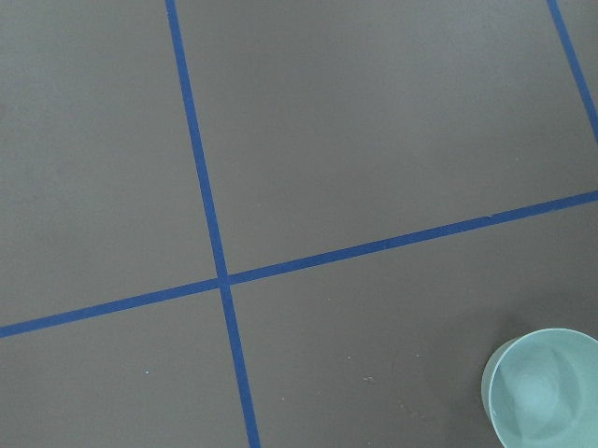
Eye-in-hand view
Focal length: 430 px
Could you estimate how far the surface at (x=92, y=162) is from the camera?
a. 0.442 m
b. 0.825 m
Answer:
a. 0.442 m
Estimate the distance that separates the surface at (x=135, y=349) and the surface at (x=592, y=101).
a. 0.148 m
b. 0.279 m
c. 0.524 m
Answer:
c. 0.524 m
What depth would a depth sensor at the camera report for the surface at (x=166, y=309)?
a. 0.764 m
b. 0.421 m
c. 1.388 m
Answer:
b. 0.421 m
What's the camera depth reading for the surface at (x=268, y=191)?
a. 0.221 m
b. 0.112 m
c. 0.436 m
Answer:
c. 0.436 m
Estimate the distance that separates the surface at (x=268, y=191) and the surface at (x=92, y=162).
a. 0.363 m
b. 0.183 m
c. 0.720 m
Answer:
b. 0.183 m
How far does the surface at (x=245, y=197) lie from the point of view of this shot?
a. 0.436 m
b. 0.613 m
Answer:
a. 0.436 m
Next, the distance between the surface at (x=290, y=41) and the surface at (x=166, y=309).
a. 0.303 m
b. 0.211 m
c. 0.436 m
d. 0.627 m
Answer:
a. 0.303 m
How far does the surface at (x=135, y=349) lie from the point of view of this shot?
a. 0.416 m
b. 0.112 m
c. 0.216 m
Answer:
a. 0.416 m
